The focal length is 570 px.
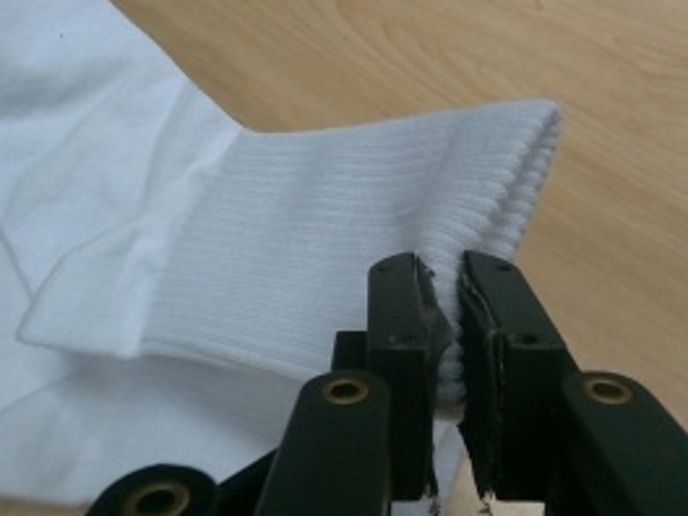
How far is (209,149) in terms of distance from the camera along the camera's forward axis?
0.20 m

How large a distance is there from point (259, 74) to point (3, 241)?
0.12 metres

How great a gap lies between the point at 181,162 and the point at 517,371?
0.500 ft

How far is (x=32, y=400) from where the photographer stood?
0.19 meters

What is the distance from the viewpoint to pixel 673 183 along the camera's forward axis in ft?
0.65

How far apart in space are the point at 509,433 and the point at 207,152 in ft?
0.49

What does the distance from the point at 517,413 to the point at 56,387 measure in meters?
0.17

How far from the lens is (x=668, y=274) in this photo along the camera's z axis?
0.18 metres

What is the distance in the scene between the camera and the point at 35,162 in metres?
0.21

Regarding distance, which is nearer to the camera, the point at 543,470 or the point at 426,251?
the point at 543,470

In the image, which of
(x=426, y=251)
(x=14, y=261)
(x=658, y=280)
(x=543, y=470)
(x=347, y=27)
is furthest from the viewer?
(x=347, y=27)

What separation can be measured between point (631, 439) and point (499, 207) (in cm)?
5.9

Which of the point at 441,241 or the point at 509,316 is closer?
the point at 509,316

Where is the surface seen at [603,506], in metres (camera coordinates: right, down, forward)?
(0.027, 0.026, 0.056)

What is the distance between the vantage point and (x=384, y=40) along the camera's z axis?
0.26 meters

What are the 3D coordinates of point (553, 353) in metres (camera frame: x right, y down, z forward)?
(0.027, 0.012, 0.072)

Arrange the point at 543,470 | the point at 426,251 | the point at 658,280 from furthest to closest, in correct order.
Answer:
the point at 658,280 > the point at 426,251 > the point at 543,470

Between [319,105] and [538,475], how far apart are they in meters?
0.20

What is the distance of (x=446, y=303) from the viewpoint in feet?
0.32

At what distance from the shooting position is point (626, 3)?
0.25 m

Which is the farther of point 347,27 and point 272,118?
point 347,27

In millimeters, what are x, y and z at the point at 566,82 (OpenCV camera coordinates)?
(94, -74, 231)

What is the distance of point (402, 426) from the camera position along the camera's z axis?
7.5 centimetres
